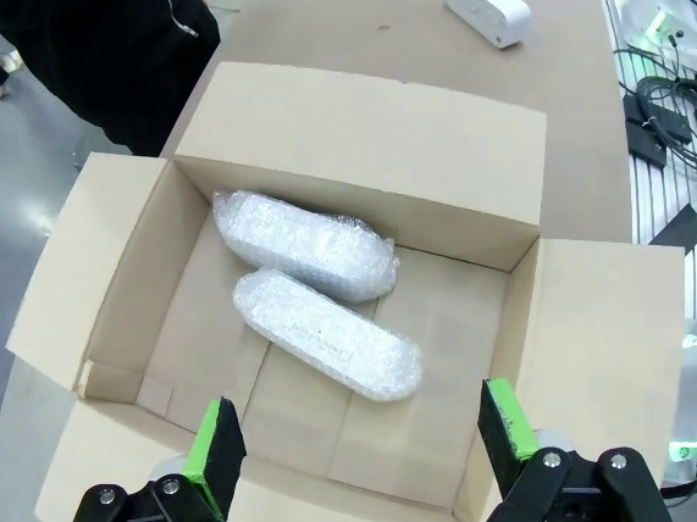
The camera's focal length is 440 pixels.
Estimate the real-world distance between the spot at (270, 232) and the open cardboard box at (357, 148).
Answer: It's about 10.8 centimetres.
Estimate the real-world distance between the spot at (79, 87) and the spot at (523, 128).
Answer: It's about 65.0 centimetres.
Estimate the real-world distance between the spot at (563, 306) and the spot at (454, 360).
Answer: It's about 12.9 centimetres.
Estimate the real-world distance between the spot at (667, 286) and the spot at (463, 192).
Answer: It's about 18.8 centimetres.
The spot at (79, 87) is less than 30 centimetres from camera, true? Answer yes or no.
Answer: No.
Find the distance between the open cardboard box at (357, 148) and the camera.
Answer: It's roughly 38.0 centimetres from the lens.
